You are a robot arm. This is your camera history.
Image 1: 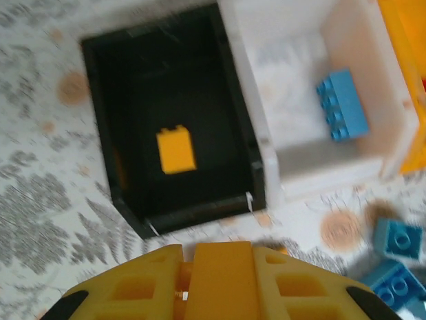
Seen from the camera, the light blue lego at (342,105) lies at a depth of 0.25 m.
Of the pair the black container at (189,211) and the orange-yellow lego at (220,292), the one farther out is the black container.
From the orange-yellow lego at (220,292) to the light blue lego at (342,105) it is 0.23 m.
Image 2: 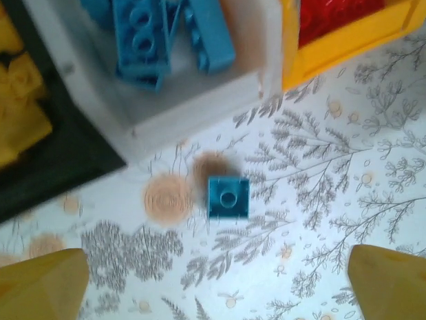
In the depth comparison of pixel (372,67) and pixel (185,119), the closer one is pixel (185,119).
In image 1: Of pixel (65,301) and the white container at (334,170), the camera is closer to pixel (65,301).
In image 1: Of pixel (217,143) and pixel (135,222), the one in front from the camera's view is pixel (135,222).
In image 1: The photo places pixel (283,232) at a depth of 0.27 m.
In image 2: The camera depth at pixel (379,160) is 0.24 m.
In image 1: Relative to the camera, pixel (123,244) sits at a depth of 0.28 m.
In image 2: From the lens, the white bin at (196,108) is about 0.18 m away.
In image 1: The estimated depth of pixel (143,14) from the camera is 0.31 m.
